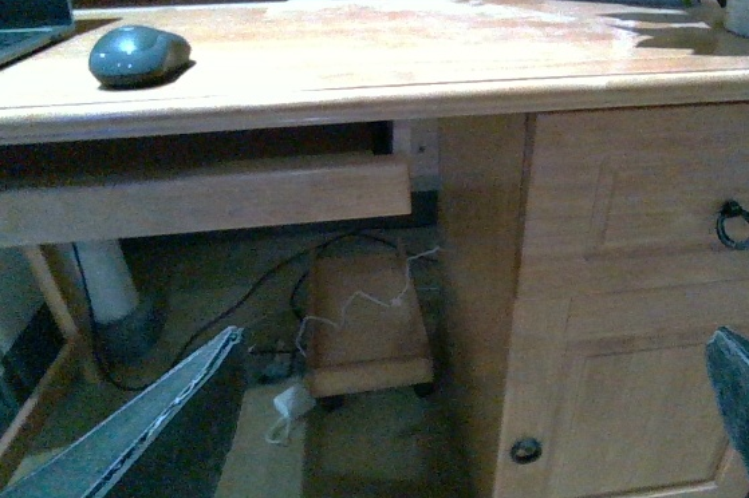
Splitting the image down the middle, would the left piece hold less or more of the mouse than the right piece? More.
The mouse would end up on which side, right or left, if the picture were turned through 360°? Left.
